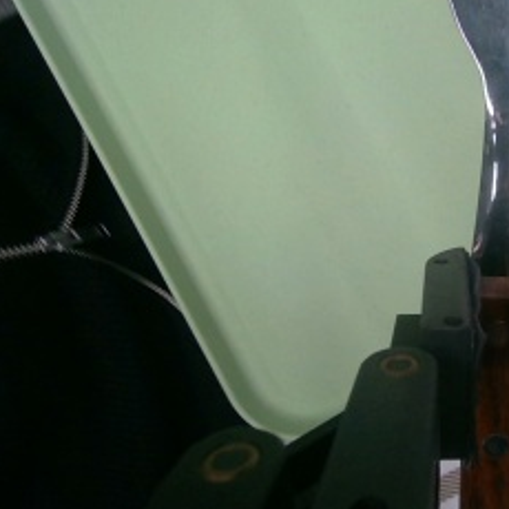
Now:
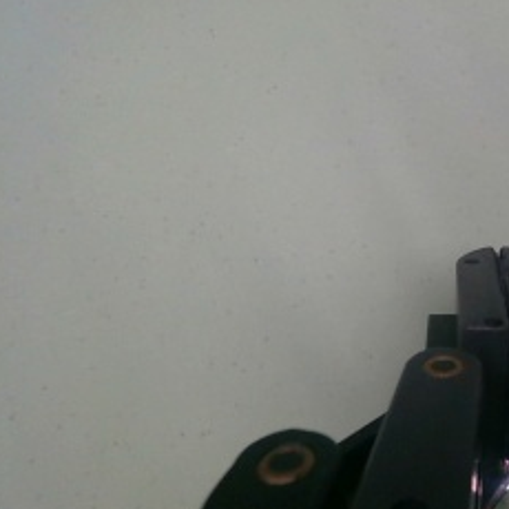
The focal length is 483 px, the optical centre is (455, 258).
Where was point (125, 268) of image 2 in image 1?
[291, 25]
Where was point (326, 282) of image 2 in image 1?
[400, 28]
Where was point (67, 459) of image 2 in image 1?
[284, 121]
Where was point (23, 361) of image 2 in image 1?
[250, 76]
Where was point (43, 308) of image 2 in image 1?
[253, 48]
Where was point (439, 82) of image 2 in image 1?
out of view
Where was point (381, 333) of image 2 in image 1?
[432, 54]
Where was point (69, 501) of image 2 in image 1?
[289, 139]
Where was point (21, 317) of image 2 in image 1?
[243, 53]
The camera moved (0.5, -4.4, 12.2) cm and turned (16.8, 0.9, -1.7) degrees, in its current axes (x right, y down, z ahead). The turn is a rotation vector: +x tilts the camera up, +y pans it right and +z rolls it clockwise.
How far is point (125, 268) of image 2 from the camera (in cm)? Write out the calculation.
Match in image 1: (291, 25)
Lens distortion: small
Without the rotation = (291, 25) rotated by (-16.8, -0.9, 1.7) degrees = (302, 177)
Parallax in x = 302 - 125 = 177 px
Pixels from centre = 302 - 455 = -153 px
Depth = (focal length * move right - pixels from centre * move ahead) / parallax = (483 * 0.5 - (-153) * 12.2) / 177 = (241.5 - (-1866.6)) / 177 = 2108.1 / 177 = 11.9 cm
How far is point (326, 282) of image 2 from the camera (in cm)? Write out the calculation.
Match in image 1: (400, 28)
Lens distortion: small
Without the rotation = (400, 28) rotated by (-16.8, -0.9, 1.7) degrees = (402, 183)
Parallax in y = 183 - 282 = -99 px
Pixels from centre = 183 - 258 = -75 px
Depth = (focal length * move down - pixels from centre * move ahead) / parallax = (483 * (-4.4) - (-75) * 12.2) / (-99) = (-2125.2 - (-915)) / (-99) = -1210.2 / (-99) = 12.2 cm
